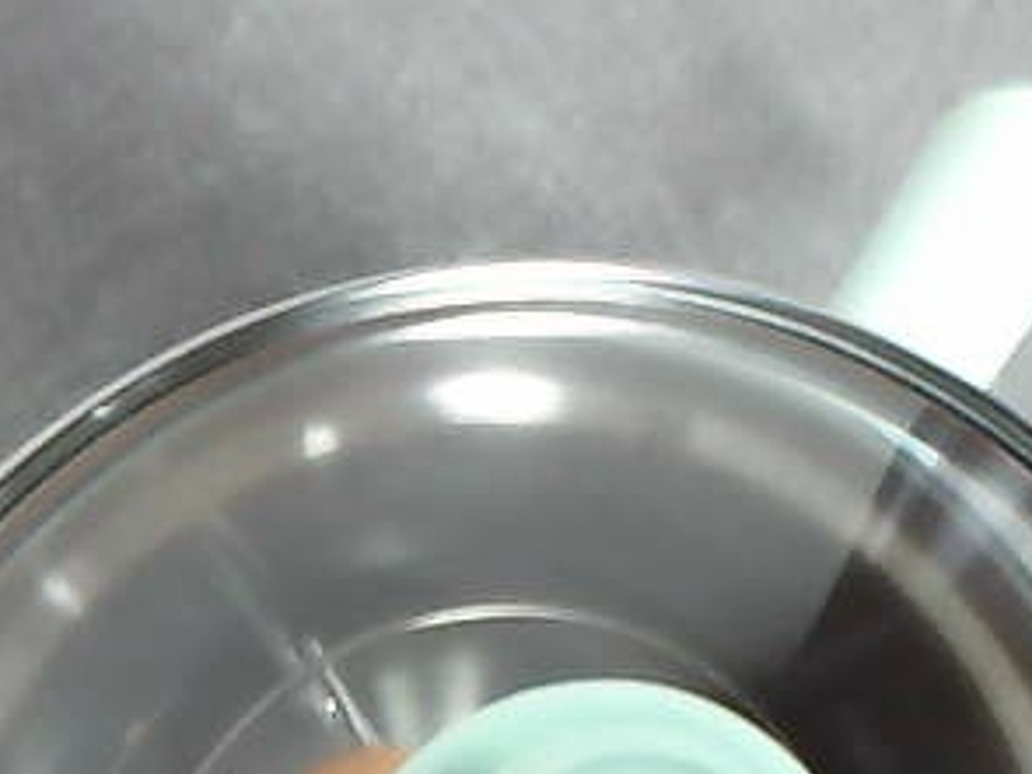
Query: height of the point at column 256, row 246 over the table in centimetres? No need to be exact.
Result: 0
